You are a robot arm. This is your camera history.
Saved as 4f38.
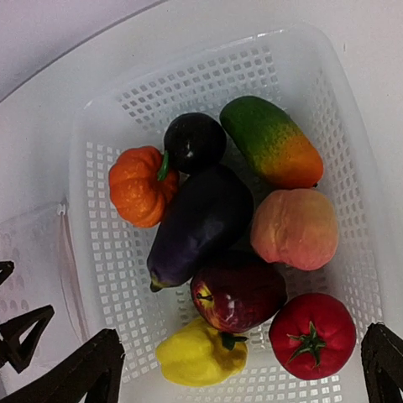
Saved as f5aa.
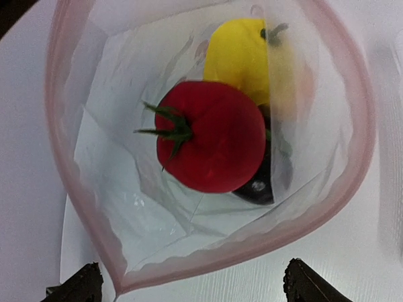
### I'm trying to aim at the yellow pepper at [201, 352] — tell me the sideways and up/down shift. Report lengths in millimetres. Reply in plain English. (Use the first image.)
For the TCP to aim directly at the yellow pepper at [201, 352], the required in-plane correction is 36 millimeters to the left and 136 millimeters down.

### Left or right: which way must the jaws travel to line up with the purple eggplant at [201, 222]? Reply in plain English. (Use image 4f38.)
Measured against the claw, the purple eggplant at [201, 222] lies left.

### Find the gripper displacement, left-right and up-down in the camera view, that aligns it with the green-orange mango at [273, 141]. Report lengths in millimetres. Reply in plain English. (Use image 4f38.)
The planar move that aligns the end effector with the green-orange mango at [273, 141] is 30 millimeters to the right and 24 millimeters up.

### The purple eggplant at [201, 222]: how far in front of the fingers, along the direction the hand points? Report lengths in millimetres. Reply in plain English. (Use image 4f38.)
The forward distance from the fingertips along the gripper's pointing direction to the purple eggplant at [201, 222] is 154 millimeters.

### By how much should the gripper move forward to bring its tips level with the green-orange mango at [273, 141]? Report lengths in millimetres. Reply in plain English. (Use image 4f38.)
Only counting the approach direction, the green-orange mango at [273, 141] is forward of the fingertip plane by 191 millimeters.

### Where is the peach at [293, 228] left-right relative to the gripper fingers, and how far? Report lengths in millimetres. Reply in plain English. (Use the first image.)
Taken left-right from the claw, the peach at [293, 228] is located 41 millimeters to the right.

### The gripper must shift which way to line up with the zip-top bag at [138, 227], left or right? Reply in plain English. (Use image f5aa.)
To grasp the zip-top bag at [138, 227], the jaws have to slide left.

